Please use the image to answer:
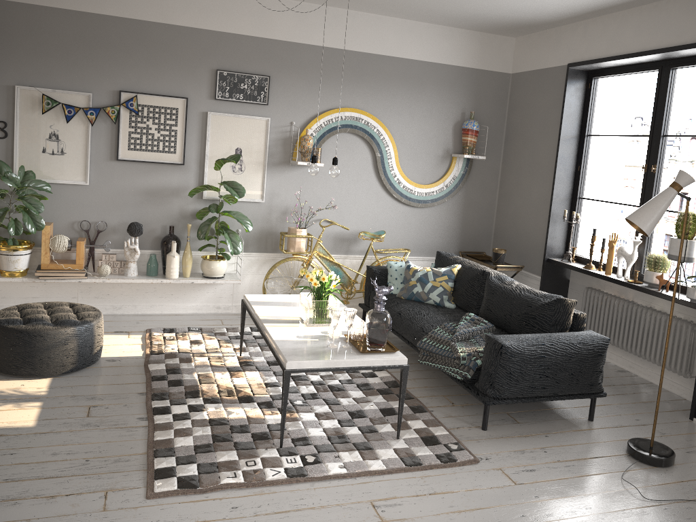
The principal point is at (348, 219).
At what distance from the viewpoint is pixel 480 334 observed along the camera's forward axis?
417 centimetres

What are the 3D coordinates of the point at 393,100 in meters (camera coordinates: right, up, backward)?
(0.46, 1.20, -6.08)

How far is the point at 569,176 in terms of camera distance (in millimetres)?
5718

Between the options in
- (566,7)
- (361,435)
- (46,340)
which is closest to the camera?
(361,435)

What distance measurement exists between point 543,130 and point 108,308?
4.46 metres

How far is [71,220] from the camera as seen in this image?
5265mm

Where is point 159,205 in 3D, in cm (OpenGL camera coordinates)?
(-172, 13, -549)

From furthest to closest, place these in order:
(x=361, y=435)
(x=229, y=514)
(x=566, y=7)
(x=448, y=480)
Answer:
(x=566, y=7), (x=361, y=435), (x=448, y=480), (x=229, y=514)

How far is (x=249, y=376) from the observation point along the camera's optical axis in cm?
423

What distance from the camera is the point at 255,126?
565 cm

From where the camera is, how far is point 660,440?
382 centimetres

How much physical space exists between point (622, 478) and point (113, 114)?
15.3 ft

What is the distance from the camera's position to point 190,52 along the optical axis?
5.39 metres

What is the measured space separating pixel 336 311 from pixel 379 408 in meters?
0.86

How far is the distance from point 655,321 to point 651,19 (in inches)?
94.2

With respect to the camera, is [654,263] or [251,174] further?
[251,174]

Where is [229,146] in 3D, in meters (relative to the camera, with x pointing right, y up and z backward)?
(-1.10, 0.68, -5.59)

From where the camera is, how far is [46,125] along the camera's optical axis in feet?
16.7

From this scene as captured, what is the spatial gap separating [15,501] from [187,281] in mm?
2807

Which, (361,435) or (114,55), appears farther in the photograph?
(114,55)

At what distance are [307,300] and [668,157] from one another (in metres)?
44.4

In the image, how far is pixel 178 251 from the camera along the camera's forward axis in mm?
5441

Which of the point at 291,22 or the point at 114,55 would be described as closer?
the point at 114,55
